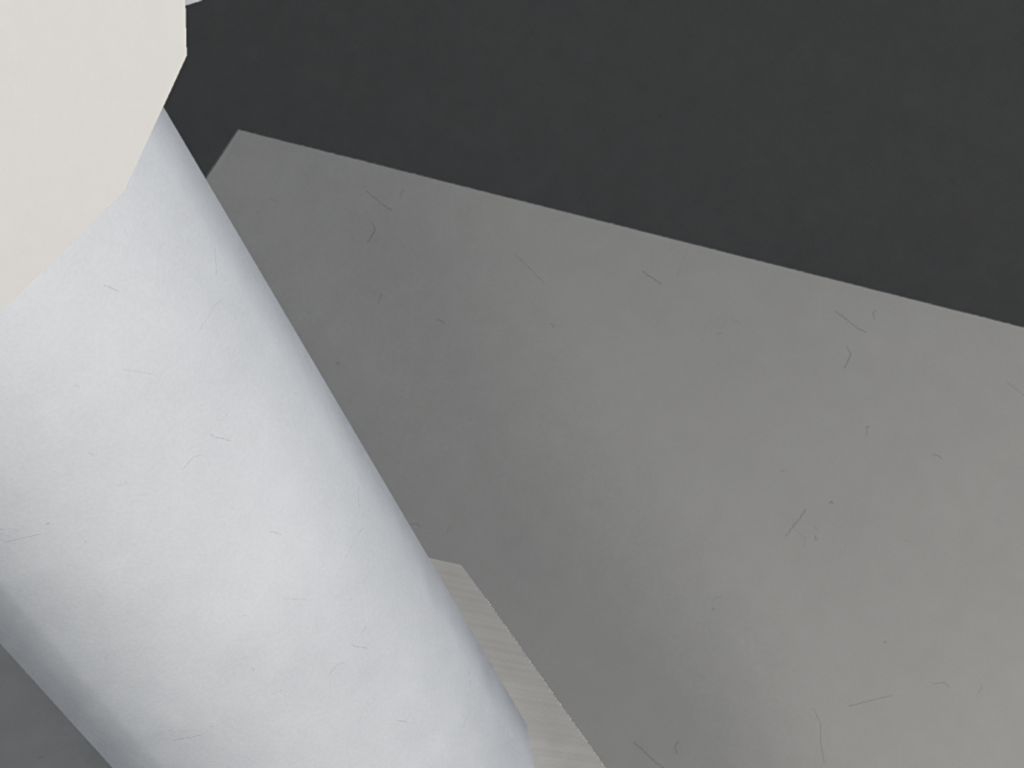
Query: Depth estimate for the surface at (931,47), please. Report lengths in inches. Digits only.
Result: 74.7
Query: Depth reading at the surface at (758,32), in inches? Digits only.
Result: 75.9
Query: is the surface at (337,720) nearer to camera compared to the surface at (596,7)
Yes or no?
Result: Yes
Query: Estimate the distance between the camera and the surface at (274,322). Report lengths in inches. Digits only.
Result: 19.6
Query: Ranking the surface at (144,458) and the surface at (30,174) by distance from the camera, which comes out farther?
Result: surface at (144,458)
